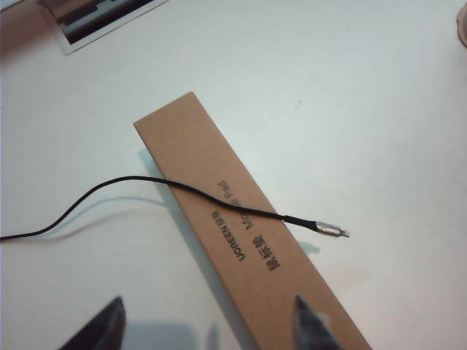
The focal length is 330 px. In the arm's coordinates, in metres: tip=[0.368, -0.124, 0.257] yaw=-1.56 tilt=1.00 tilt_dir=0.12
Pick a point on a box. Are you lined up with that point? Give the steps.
Box: at (240, 232)
Where the gripper would land, going straight down: (260, 336)
Error right in the picture ≈ -0.015 m
Error up in the picture ≈ 0.074 m
Picture right, in the arm's axes = (cos(yaw), sin(yaw)) = (cos(-1.56), sin(-1.56)) = (0.011, -1.000)
Picture up, in the arm's axes = (-sin(yaw), cos(yaw)) = (1.000, 0.011)
Move = error right × picture right + error up × picture up = -0.015 × (0.011, -1.000) + 0.074 × (1.000, 0.011) = (0.074, 0.016) m
Target = tip + move = (0.368, -0.124) + (0.074, 0.016) = (0.442, -0.108) m
Length of the move = √(0.074² + 0.016²) = 0.076 m
Lined up (within 0.02 m)? 0.076 ≥ 0.02, so no
